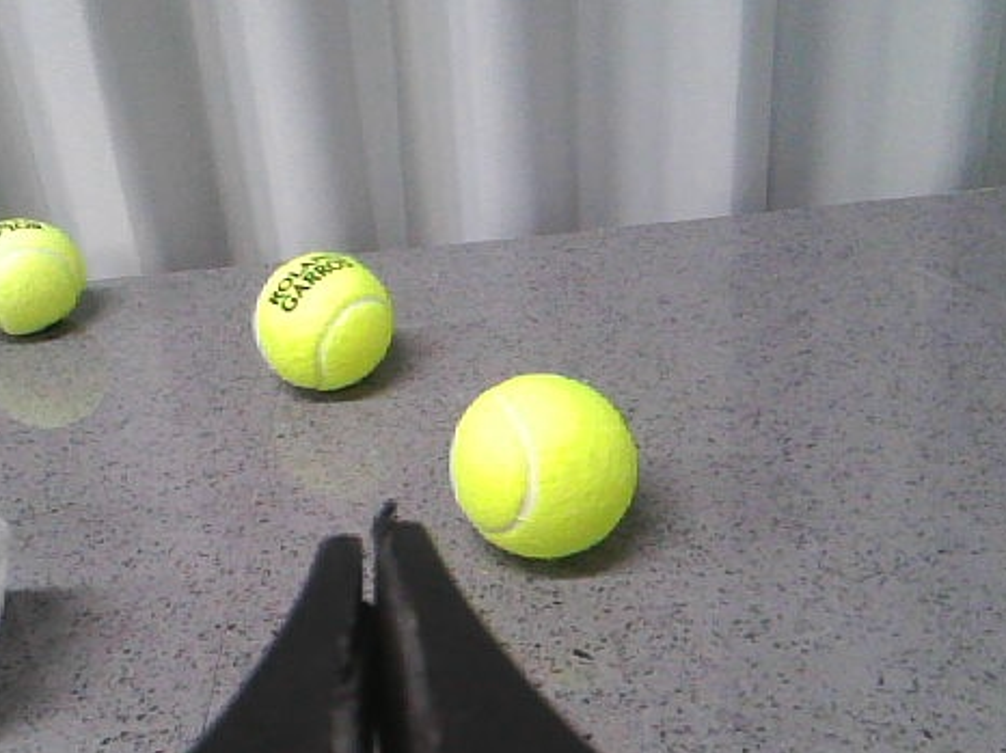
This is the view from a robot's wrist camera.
A grasp on the tennis ball seen at (x=542, y=452) requires a jaw opening of about 0.066 m.
In camera coordinates, the tennis ball seen at (x=542, y=452) has a depth of 0.363 m.
